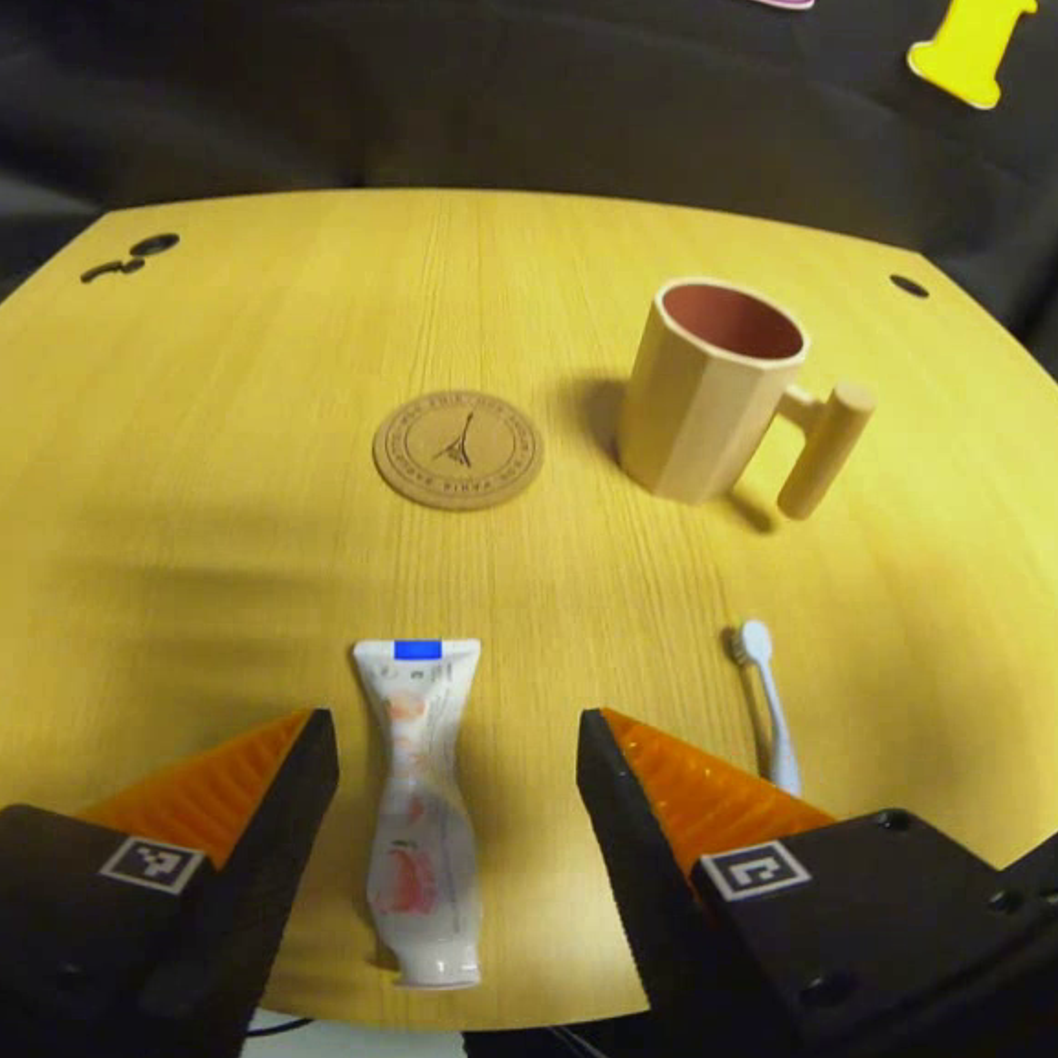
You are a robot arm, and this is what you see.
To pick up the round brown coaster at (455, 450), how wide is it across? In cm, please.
9.0 cm

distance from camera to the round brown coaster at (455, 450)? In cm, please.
30.9 cm

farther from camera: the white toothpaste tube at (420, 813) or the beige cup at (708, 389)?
The beige cup

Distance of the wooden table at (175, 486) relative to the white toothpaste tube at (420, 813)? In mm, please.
218 mm

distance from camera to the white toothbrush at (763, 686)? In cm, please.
21.2 cm

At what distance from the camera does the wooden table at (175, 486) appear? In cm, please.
28.5 cm

